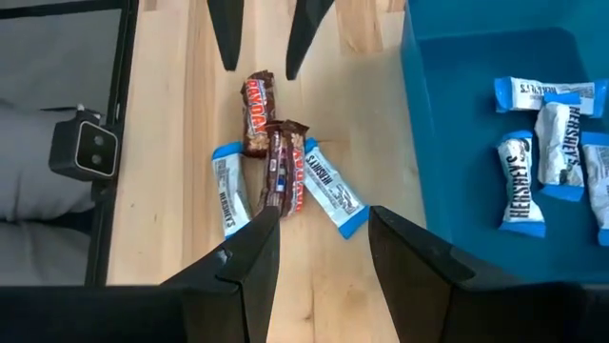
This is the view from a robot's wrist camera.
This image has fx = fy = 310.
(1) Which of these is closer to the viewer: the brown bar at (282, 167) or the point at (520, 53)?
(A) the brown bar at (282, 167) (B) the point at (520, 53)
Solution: A
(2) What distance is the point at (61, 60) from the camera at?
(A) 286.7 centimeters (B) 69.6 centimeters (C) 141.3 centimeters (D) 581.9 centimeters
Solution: C
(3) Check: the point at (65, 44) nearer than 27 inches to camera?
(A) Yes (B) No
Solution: B
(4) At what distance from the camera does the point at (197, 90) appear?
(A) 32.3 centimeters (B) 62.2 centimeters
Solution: A
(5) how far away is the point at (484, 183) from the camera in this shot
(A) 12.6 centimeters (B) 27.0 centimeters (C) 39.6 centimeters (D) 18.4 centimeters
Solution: B
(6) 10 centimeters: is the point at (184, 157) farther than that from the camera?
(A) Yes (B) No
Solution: A
